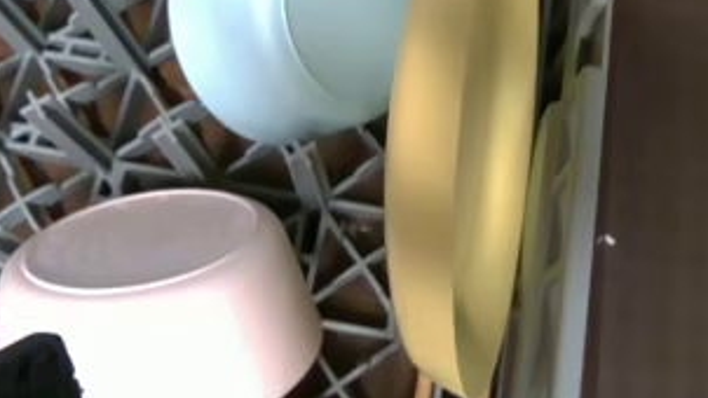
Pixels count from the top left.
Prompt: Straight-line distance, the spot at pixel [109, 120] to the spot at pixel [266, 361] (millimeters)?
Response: about 182 millimeters

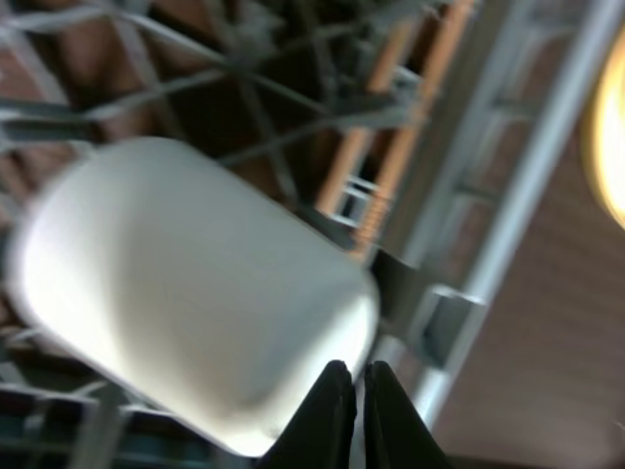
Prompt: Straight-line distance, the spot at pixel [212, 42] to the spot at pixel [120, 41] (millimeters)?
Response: about 38 millimeters

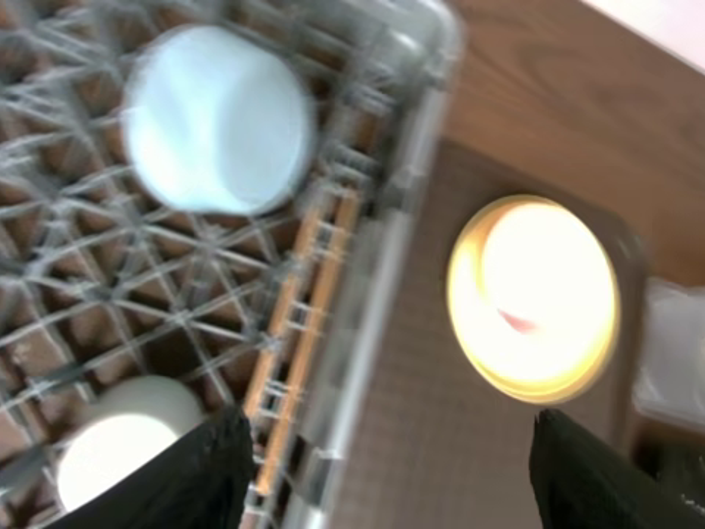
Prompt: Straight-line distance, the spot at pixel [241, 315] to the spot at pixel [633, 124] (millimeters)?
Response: about 482 millimeters

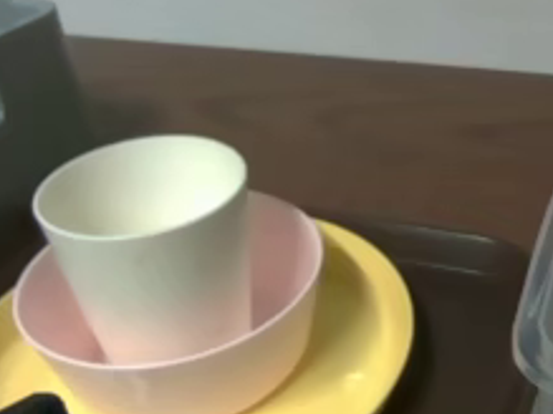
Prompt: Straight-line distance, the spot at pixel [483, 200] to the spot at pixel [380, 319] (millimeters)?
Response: about 127 millimeters

